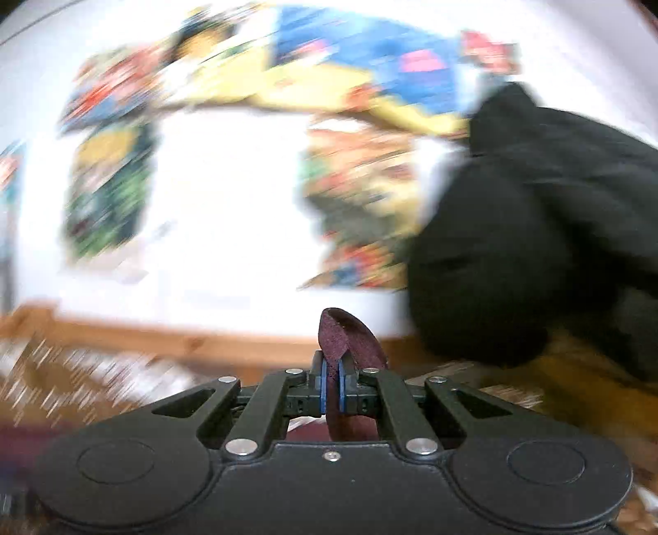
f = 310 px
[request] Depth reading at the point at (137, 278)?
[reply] Roughly 561mm
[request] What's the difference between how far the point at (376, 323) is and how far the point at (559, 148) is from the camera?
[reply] Roughly 368mm
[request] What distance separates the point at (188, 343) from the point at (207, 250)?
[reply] Roughly 191mm
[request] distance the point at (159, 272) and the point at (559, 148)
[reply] Roughly 723mm
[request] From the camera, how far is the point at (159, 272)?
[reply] Roughly 570mm
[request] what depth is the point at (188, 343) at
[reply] Roughly 527mm
